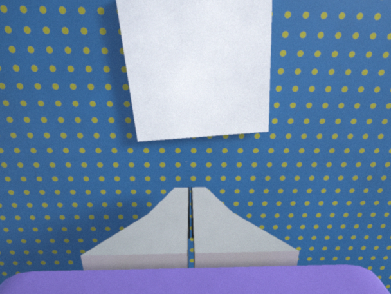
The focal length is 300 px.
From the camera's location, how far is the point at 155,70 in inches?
5.19

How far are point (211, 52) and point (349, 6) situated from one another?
0.066 m

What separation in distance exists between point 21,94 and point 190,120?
83 millimetres

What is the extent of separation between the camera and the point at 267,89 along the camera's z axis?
0.137 metres

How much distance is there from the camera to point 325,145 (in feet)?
0.521

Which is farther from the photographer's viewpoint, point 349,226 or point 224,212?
point 349,226

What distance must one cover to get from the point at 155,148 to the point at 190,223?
0.052 meters

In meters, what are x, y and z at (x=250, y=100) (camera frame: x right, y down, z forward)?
(0.026, -0.022, 0.139)

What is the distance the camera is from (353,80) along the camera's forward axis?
146mm

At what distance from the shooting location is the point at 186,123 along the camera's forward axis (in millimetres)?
142

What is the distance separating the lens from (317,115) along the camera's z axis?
0.499 ft

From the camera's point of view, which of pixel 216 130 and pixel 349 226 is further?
pixel 349 226

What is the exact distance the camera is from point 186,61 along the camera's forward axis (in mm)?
131

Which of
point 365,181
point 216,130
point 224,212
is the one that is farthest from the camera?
point 365,181

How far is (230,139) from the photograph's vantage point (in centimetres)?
15.6

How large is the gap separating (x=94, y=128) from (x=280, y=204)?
0.366ft

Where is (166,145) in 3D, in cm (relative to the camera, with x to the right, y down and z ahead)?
(-1.5, -0.1, 15.6)
